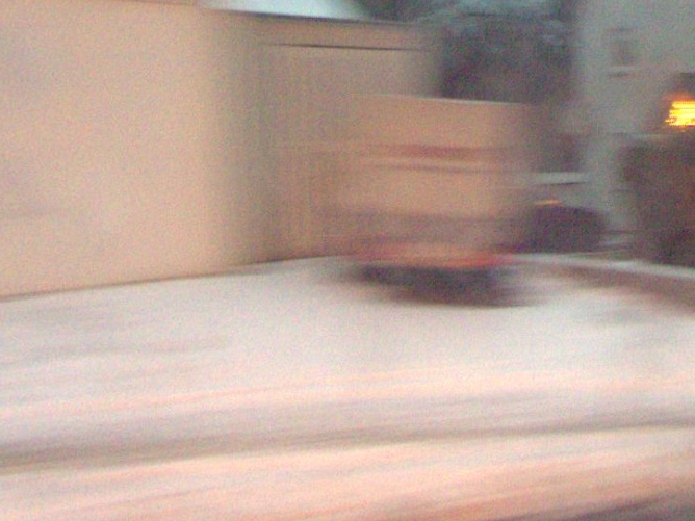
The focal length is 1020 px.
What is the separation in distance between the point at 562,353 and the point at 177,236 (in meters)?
3.43

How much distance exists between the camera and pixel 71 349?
661cm

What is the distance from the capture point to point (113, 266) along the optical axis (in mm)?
8287

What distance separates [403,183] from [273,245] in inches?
95.0

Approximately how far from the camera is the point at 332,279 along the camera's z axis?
27.4 ft

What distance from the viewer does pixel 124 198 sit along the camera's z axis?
27.4ft

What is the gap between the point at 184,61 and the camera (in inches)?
335

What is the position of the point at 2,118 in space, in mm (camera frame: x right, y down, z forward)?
(-2358, -980, 7790)

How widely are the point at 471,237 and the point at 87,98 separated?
3021 mm

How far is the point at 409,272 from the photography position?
320 inches

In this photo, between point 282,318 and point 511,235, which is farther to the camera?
point 511,235

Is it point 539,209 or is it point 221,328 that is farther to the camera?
point 539,209

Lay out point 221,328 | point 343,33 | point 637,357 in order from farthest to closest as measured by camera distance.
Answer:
1. point 343,33
2. point 221,328
3. point 637,357

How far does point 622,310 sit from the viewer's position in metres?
7.73

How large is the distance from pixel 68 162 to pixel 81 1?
1149mm

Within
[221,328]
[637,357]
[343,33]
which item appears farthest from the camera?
[343,33]

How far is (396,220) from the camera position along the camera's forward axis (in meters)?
8.06

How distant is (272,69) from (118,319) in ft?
11.8

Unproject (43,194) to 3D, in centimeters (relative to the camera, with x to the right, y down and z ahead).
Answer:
(-214, -47, 801)

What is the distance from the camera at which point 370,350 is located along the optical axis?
6.77 m

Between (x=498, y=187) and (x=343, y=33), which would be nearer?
(x=498, y=187)

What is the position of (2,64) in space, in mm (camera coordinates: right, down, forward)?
(-2355, -1336, 7751)

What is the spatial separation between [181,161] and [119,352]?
2394 millimetres
